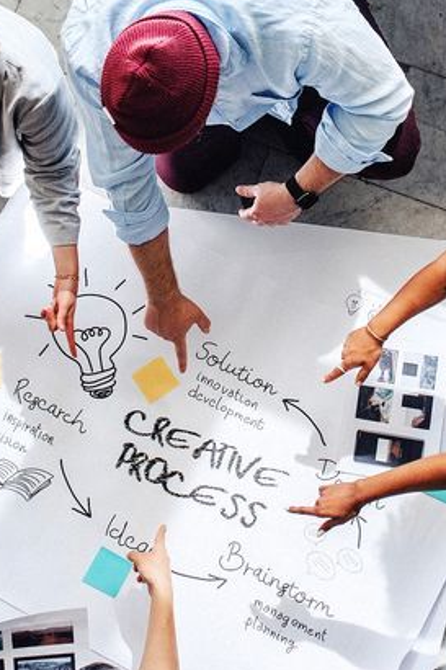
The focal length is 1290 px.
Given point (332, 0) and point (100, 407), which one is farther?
point (100, 407)

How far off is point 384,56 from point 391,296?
2.13 feet

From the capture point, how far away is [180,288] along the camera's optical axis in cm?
266

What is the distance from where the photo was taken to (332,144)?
7.55ft

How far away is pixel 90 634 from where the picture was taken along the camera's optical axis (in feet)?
8.20

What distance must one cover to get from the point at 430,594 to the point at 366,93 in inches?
37.5

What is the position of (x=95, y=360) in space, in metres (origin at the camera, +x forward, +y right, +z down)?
(2.63, -0.26, 0.05)

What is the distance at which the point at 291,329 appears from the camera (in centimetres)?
262

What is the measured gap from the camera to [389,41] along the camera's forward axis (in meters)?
2.87

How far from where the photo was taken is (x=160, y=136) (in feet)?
6.05

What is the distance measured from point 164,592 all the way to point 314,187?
80 cm

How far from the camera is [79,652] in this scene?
2.40 metres

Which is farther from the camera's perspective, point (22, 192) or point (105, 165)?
point (22, 192)

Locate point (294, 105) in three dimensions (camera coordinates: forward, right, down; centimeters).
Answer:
(238, 14, -43)

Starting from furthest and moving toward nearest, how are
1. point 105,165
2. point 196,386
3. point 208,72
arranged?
1. point 196,386
2. point 105,165
3. point 208,72

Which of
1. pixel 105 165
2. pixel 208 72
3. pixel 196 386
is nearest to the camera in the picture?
pixel 208 72

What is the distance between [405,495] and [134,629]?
1.87ft

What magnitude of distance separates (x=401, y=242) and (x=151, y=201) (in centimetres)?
64

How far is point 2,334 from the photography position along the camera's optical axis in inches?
105

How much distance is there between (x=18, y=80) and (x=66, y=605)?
100 centimetres

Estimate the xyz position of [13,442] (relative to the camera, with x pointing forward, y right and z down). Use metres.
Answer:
(2.60, -0.42, 0.21)

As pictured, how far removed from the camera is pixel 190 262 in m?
2.68
